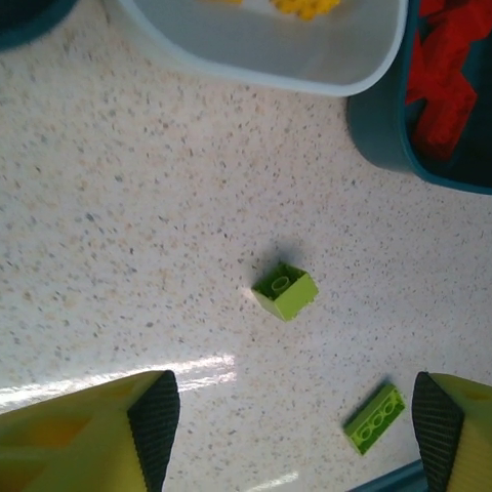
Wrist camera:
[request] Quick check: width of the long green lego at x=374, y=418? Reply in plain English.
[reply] roughly 32mm
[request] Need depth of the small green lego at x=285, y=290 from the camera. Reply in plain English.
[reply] The depth is 260mm.
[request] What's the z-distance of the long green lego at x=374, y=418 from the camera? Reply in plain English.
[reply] That's 360mm.
